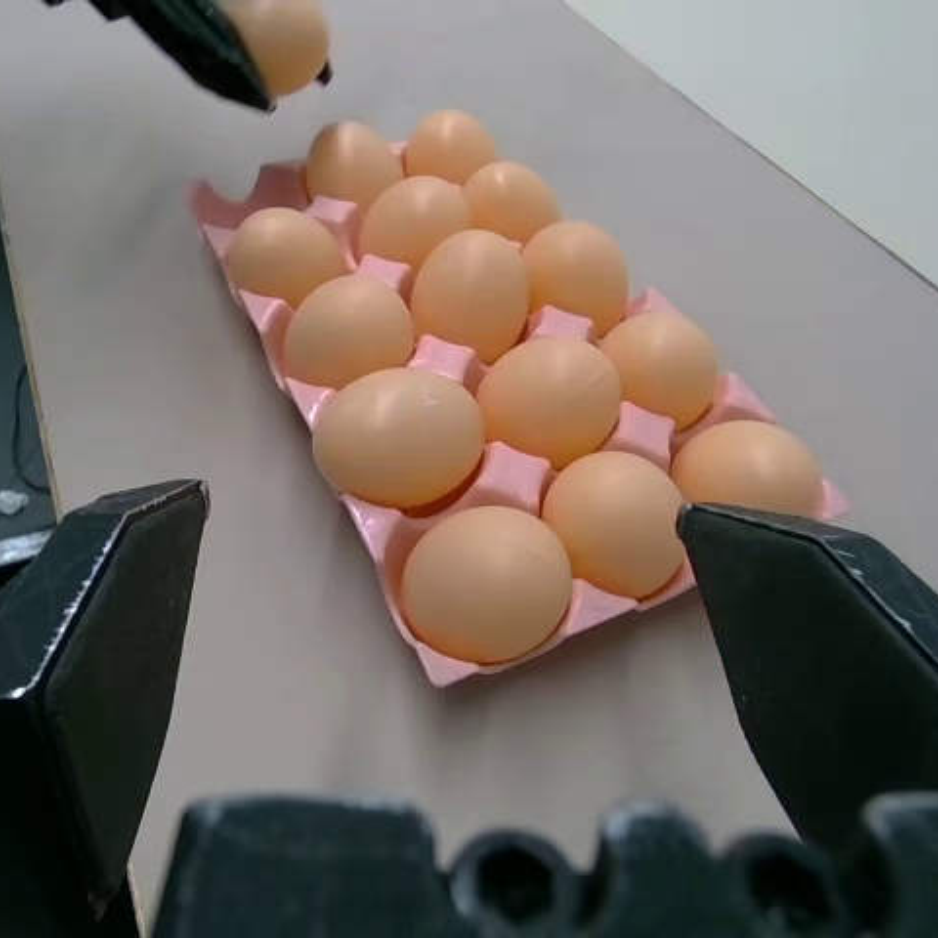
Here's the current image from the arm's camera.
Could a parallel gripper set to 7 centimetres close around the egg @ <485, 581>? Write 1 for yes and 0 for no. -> 1
